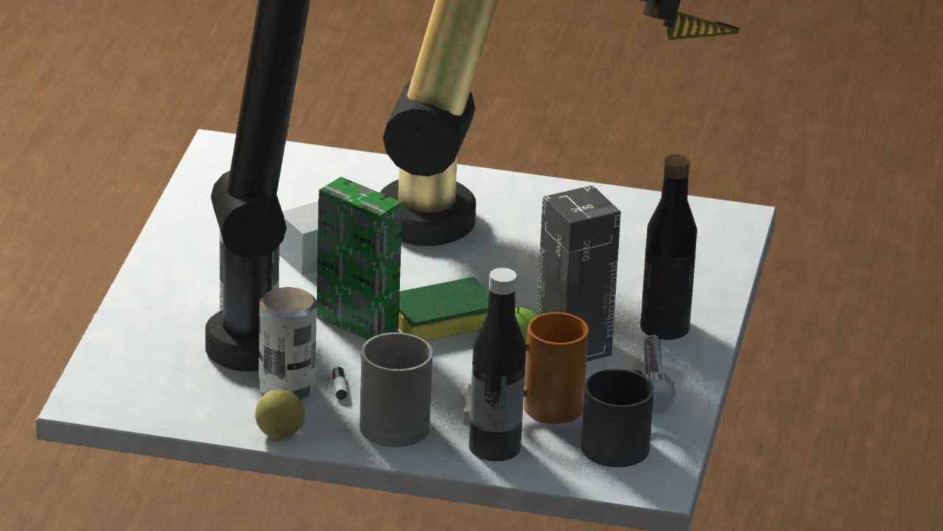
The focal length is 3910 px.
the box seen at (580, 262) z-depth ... 4.58 m
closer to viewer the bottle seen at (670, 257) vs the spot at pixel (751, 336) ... The bottle seen at (670, 257)
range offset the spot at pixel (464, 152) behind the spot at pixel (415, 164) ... 1.58 m
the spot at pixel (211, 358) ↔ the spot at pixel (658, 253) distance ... 0.54 m
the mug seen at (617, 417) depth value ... 4.43 m
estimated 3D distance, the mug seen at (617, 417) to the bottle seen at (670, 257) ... 0.29 m
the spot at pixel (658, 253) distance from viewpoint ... 4.65 m
